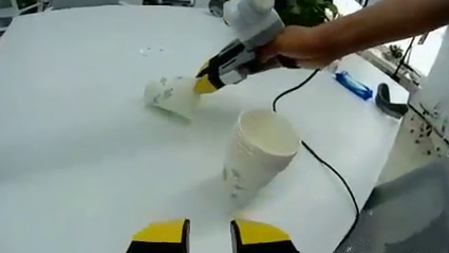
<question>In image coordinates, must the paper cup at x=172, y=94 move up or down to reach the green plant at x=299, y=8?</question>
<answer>up</answer>
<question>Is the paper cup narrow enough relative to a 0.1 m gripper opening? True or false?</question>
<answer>true</answer>
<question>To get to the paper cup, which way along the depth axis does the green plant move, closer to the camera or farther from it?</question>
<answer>closer</answer>
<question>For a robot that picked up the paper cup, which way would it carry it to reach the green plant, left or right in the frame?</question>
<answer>right</answer>
